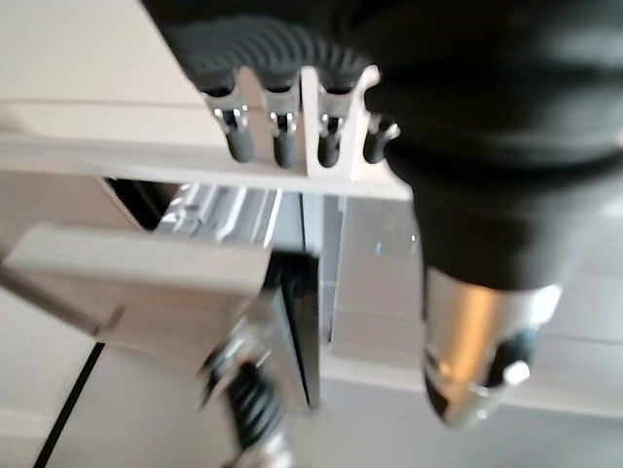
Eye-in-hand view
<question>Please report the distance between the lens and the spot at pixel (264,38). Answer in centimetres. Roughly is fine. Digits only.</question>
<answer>7</answer>
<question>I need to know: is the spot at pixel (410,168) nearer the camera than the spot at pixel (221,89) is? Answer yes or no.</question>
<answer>yes</answer>
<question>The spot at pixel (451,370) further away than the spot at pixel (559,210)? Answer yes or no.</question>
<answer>yes</answer>
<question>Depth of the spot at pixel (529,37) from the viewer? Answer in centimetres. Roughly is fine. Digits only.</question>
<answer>4</answer>
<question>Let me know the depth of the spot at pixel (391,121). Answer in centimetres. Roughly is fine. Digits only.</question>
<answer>6</answer>
